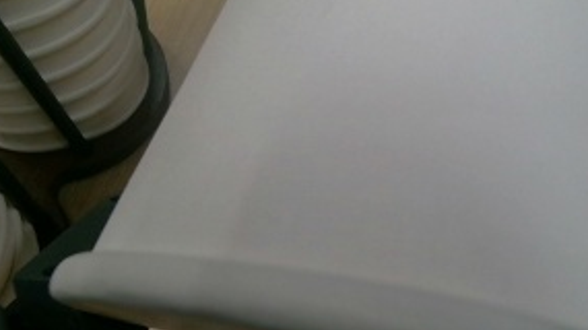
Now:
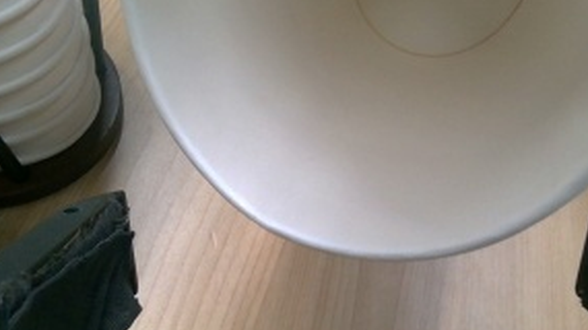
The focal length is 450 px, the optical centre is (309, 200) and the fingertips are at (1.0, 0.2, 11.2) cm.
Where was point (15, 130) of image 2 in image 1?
[78, 109]
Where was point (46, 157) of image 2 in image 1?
[106, 132]
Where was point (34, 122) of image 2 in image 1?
[94, 100]
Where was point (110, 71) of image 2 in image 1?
[156, 49]
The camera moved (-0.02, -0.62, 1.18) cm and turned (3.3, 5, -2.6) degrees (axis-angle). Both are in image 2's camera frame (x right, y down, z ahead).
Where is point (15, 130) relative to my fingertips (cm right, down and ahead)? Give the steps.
In image 1: (78, 109)
Lens distortion: small
With the camera's turn undone = (78, 109) rotated by (-3.3, -5, 2.6) degrees = (33, 120)
Parallax in x = 33 − 15 = 18 px
Pixels from centre = 33 − 309 = -276 px
Depth = (focal length × move right − pixels from centre × move ahead) / parallax = (450 × (-0.02) − (-276) × 1.18) / 18 = (-9 − (-325.68)) / 18 = 316.68 / 18 = 17.6 cm
Right of the camera = (x − centre x) × depth / focal length = (15 − 309) × 17.6 / 450 = -11.5 cm
Down from the camera = (y − centre y) × depth / focal length = (130 − 200) × 17.6 / 450 = -2.7 cm
Offset = (right, down, depth) − fingertips = (-11.5, -2.7, 17.6) − (1.0, 0.2, 11.2) = (-12.5, -2.9, 6.4) cm
Would the fingertips close on that exact spot? no
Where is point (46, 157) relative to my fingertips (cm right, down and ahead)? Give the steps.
In image 1: (106, 132)
Lens distortion: small, but the point shifts too little to triangulate reliably
Estimated depth ≈ 18.8 cm
Right of the camera = (x − centre x) × depth / focal length = (46 − 309) × 18.8 / 450 = -11.0 cm
Down from the camera = (y − centre y) × depth / focal length = (157 − 200) × 18.8 / 450 = -1.8 cm
Offset = (right, down, depth) − fingertips = (-11.0, -1.8, 18.8) − (1.0, 0.2, 11.2) = (-12.0, -2.0, 7.6) cm
Would the fingertips close on that exact spot? no
